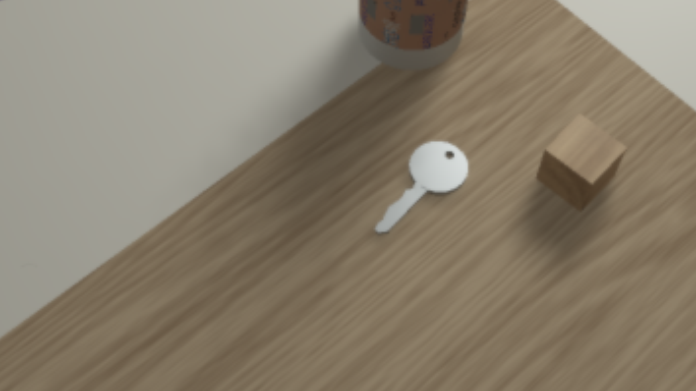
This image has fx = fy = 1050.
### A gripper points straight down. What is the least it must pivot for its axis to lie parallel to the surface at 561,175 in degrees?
About 1°

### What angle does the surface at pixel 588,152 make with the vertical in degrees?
About 90°

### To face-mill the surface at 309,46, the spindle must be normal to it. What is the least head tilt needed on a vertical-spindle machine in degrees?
About 0°

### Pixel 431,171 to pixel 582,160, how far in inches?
About 2.5 inches

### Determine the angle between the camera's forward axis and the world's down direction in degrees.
About 29°

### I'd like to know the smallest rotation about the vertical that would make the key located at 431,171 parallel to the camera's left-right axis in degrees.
About 65°

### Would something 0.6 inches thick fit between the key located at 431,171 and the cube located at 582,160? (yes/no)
Yes

